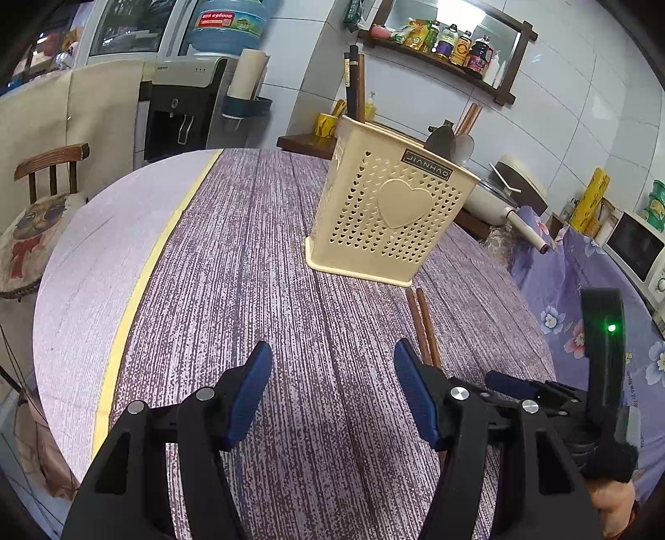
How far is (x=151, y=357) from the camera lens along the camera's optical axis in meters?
0.135

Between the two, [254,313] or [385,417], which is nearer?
[385,417]

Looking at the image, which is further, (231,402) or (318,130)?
(318,130)

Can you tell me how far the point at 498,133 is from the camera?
0.855 meters

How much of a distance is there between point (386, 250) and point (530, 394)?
0.203m

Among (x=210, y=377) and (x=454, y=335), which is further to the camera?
(x=454, y=335)

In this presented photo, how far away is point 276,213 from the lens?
32.2 cm

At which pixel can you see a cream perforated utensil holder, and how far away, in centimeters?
[390,216], 22.9 centimeters

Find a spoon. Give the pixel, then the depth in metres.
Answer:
[464,148], 0.226 metres

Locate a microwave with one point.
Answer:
[636, 245]

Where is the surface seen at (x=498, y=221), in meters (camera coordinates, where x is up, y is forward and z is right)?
(0.189, 0.695, 0.544)

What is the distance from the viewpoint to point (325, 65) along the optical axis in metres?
0.730

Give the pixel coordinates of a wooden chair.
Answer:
[50, 165]

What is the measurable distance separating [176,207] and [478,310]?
0.422m

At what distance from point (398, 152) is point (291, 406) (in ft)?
0.673

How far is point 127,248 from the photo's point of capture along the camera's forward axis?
19.2 cm

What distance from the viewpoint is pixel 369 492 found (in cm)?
11.5

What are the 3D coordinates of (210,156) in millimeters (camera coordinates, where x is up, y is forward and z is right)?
(240, 419, -242)

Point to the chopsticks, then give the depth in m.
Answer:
[429,327], 0.247 m

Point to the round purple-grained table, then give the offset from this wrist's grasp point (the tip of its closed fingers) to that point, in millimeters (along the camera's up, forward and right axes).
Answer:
(249, 249), offset (66, 124, -87)

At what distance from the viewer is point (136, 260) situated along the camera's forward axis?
0.186 meters

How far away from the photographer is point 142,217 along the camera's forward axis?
230 millimetres

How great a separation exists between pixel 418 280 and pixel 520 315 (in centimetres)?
22.9
